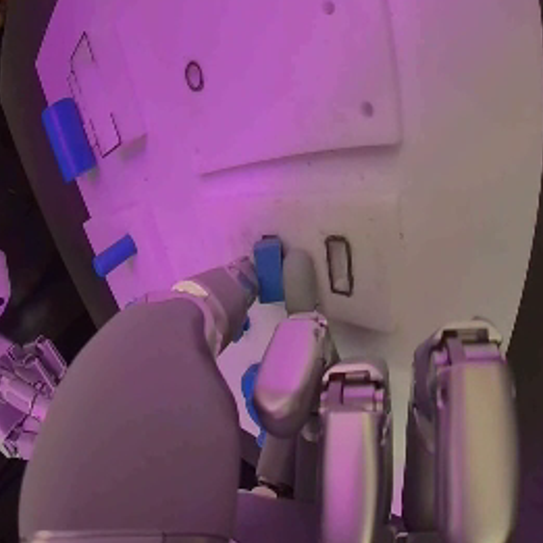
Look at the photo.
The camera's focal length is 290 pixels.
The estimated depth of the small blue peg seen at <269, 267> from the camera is 14 centimeters.
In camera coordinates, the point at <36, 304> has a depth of 84 centimeters.
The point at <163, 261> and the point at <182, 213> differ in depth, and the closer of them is the point at <182, 213>.
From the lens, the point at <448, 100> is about 8 centimeters away.
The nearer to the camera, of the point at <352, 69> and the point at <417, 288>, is the point at <352, 69>.
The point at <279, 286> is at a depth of 14 centimeters.
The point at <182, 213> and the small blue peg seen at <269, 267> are 9 centimeters apart.
